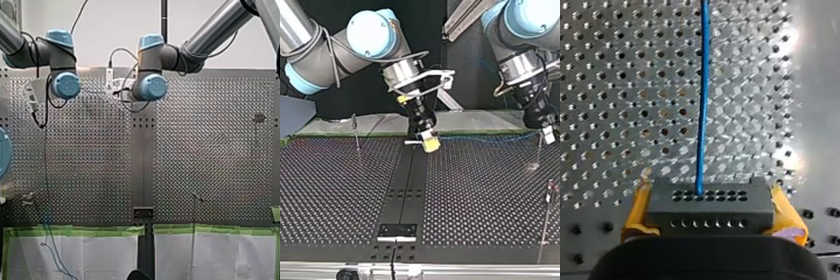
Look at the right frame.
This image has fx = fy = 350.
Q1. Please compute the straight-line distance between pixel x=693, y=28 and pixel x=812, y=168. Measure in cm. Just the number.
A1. 19.2

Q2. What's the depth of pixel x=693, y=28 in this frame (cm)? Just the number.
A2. 36.3

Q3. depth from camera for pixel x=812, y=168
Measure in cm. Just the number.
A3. 37.3

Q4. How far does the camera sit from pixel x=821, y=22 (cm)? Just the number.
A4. 37.1

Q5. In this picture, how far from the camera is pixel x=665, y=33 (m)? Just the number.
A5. 0.362

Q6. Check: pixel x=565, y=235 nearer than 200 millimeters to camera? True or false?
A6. false

